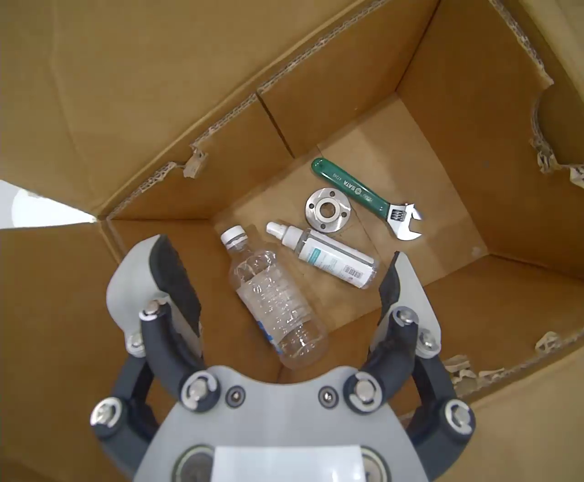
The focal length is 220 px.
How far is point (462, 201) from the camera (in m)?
0.248
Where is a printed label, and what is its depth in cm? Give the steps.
Location: (334, 257)
Endpoints: (305, 243), (371, 275)
Span in pixels = sqrt((371 - 305)**2 + (275 - 243)**2) = 73 px
Physical span ~ 8.3 cm
Distance from the camera = focal length * physical span / span in pixels = 220 * 8.3 / 73 = 25.0 cm
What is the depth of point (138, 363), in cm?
7.8
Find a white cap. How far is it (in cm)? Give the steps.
Location: (233, 235)
Endpoints: (222, 242), (241, 227)
Span in pixels = sqrt((241 - 222)**2 + (242 - 227)**2) = 24 px
Physical span ~ 3.1 cm
Distance from the camera = focal length * physical span / span in pixels = 220 * 3.1 / 24 = 28.4 cm
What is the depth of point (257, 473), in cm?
4.6
